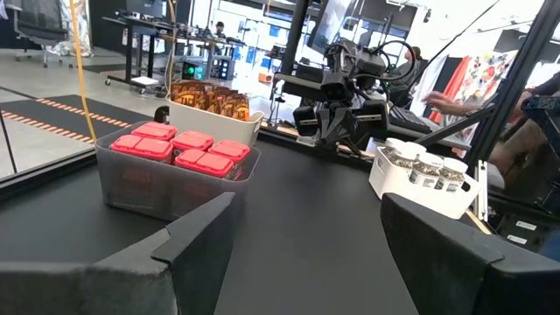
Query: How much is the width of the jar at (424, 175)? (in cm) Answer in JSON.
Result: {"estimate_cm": 5.3}
